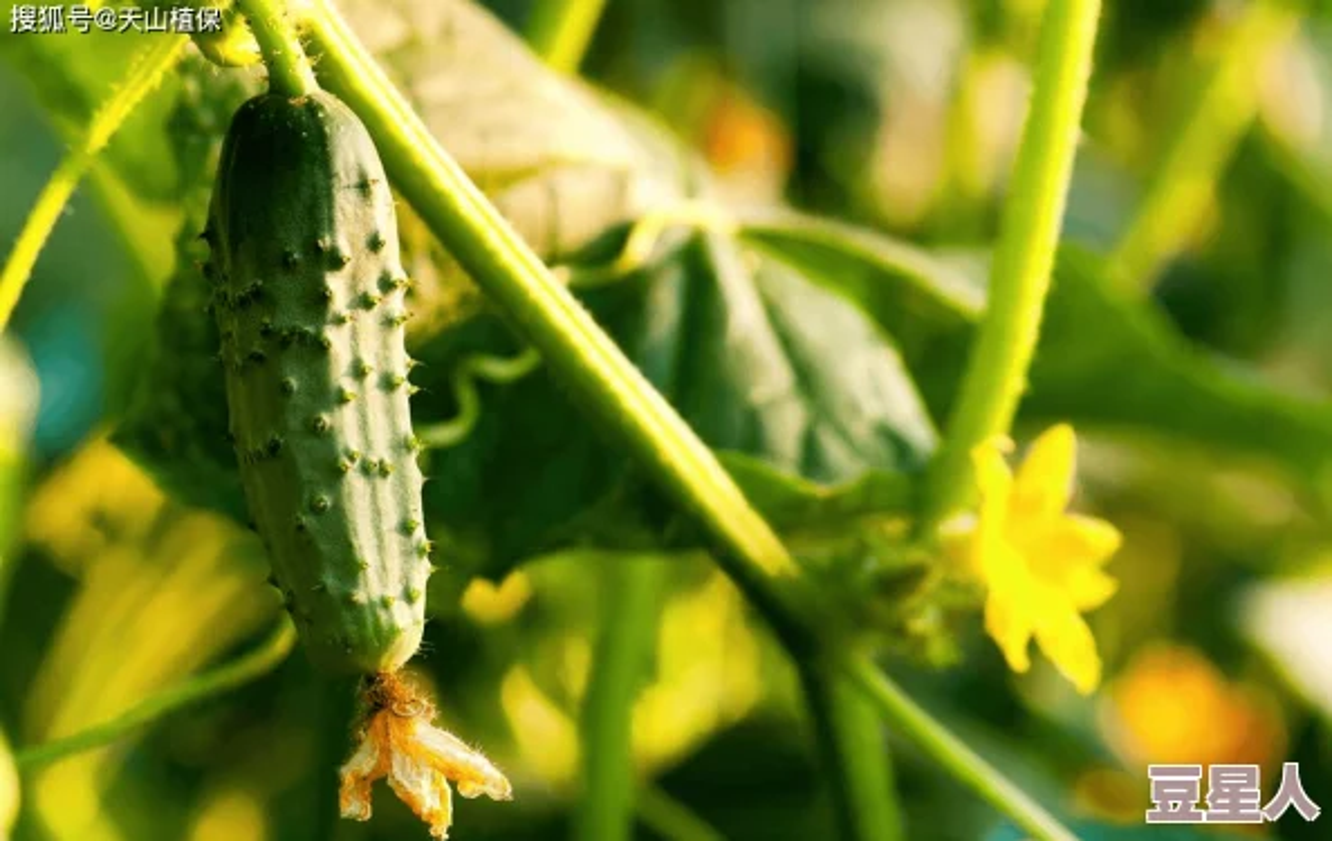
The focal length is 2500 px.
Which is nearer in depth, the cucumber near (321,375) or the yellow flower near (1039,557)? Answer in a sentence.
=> Between the cucumber near (321,375) and the yellow flower near (1039,557), the lens is nearest to the cucumber.
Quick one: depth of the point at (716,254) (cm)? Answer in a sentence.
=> From the lens, the point at (716,254) is about 49.8 centimetres away.
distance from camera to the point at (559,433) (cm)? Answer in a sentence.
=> The camera is separated from the point at (559,433) by 47.0 centimetres.
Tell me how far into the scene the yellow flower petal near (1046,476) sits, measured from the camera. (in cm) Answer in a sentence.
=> In camera coordinates, the yellow flower petal near (1046,476) has a depth of 43.1 centimetres.
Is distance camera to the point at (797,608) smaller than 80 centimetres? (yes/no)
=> Yes.
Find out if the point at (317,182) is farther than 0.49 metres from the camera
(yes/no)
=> No.
